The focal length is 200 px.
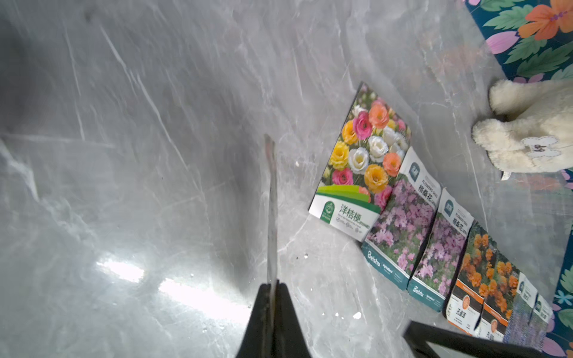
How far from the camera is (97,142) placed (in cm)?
16.3

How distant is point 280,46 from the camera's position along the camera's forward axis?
8.76 inches

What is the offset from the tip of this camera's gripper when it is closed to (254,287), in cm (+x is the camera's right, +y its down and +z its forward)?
(-2.5, 5.7, 11.9)

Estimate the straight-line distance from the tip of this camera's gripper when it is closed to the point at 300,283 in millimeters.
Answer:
157

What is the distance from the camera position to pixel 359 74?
26.6 centimetres

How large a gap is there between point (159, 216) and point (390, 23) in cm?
37.5

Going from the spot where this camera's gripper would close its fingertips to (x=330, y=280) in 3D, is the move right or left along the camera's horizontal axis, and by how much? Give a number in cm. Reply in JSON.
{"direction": "right", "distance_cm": 6.8}

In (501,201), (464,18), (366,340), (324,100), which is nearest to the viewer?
(324,100)

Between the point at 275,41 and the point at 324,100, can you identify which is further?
the point at 324,100

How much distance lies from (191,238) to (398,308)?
31.9 cm

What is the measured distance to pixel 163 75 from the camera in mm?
180

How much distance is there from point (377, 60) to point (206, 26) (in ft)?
0.740

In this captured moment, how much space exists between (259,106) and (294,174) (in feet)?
0.260

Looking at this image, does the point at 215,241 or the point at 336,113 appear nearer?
the point at 215,241

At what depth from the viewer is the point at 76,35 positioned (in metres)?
0.158

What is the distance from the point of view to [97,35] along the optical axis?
16.3 cm

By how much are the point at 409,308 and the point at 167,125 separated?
1.343 ft

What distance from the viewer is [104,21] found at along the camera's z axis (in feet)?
0.539

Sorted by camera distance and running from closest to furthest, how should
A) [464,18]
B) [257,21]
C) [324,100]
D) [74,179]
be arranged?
[74,179]
[257,21]
[324,100]
[464,18]

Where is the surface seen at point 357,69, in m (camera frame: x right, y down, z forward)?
(0.106, -0.137, 0.264)

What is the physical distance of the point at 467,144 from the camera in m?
0.365

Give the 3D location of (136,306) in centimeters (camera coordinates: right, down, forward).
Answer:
(-12.3, 10.4, 17.5)

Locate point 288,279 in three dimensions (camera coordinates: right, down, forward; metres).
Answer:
(0.013, 0.106, 0.230)

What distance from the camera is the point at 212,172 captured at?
19.7cm

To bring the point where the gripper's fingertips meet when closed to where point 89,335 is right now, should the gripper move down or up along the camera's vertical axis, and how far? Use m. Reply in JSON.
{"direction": "down", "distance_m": 0.068}

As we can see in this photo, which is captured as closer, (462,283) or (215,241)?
(215,241)
